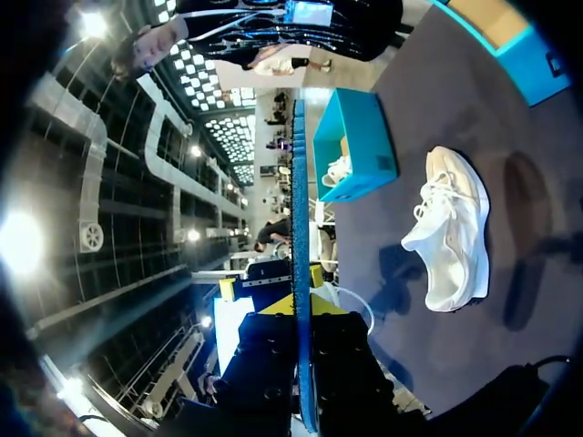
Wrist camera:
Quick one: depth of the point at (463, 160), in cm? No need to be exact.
23
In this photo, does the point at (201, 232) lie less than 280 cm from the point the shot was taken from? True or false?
False.
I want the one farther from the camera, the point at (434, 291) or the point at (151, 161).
point at (151, 161)
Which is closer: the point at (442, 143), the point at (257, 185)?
point at (442, 143)
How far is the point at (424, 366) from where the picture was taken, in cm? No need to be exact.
32
